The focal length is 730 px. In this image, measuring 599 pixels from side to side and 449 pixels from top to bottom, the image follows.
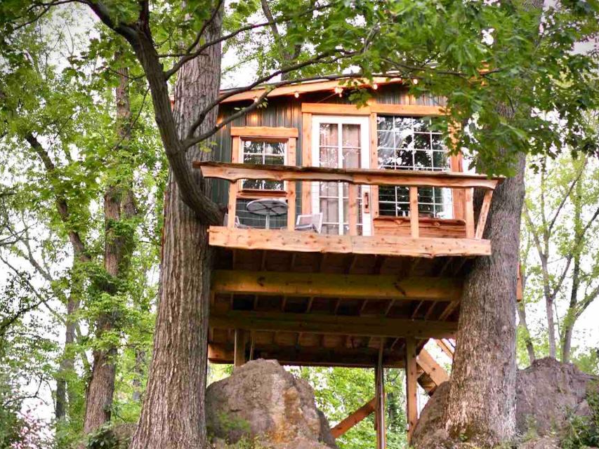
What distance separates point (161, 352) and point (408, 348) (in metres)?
4.61

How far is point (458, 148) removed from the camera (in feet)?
26.7

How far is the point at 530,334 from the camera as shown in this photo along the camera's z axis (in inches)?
907

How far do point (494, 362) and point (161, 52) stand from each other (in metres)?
8.87

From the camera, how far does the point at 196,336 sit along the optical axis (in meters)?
8.21

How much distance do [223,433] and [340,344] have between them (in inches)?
192

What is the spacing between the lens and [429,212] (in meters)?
11.3

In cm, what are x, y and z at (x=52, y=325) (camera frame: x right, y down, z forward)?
(-516, 210, 1529)

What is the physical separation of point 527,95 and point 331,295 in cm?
341

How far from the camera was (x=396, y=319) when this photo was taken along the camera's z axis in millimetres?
10989

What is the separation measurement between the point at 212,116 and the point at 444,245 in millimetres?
3334

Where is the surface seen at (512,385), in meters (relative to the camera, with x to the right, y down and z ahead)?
(2.51, 1.90, 8.63)

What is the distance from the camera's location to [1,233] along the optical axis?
55.3 feet

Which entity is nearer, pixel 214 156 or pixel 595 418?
pixel 595 418

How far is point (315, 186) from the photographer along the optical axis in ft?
37.3

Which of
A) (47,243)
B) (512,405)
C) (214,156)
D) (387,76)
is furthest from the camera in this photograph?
(47,243)

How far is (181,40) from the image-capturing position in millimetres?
9050

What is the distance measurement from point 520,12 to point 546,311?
1585cm

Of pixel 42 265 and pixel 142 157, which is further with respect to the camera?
pixel 42 265

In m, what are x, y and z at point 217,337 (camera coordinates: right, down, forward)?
(-1.42, 1.95, 12.70)

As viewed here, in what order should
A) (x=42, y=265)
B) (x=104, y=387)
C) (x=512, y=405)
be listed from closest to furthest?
(x=512, y=405)
(x=104, y=387)
(x=42, y=265)

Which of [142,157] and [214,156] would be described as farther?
[142,157]

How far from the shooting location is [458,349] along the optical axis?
890 centimetres
